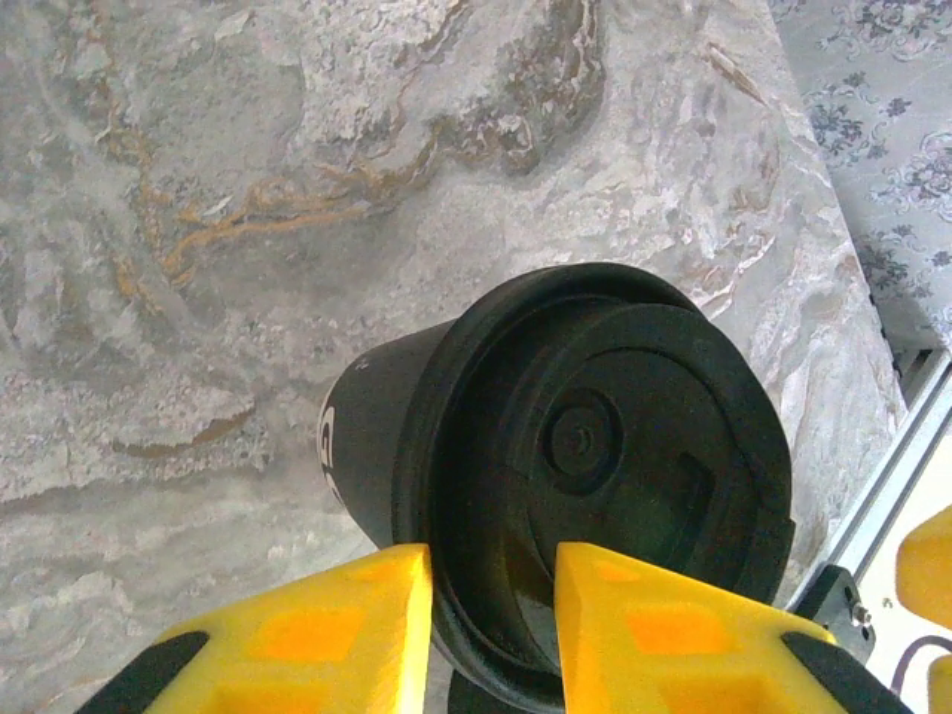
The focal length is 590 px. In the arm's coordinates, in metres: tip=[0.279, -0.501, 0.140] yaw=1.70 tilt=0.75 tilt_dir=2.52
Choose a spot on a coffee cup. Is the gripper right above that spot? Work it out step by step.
Coffee cup: at (380, 448)
Spot straight below the gripper: (491, 577)
Error right in the picture ≈ -0.009 m
Error up in the picture ≈ 0.019 m
Picture right, in the arm's axes = (cos(yaw), sin(yaw)) = (cos(1.70), sin(1.70)) = (-0.129, 0.992)
Picture up, in the arm's axes = (-sin(yaw), cos(yaw)) = (-0.992, -0.129)
Move = error right × picture right + error up × picture up = -0.009 × (-0.129, 0.992) + 0.019 × (-0.992, -0.129) = (-0.018, -0.011) m
Goal = tip + move = (0.279, -0.501) + (-0.018, -0.011) = (0.261, -0.512) m
Distance to move = √((-0.018)² + (-0.011)²) = 0.021 m
Lined up (within 0.02 m)? 0.021 ≥ 0.02, so no
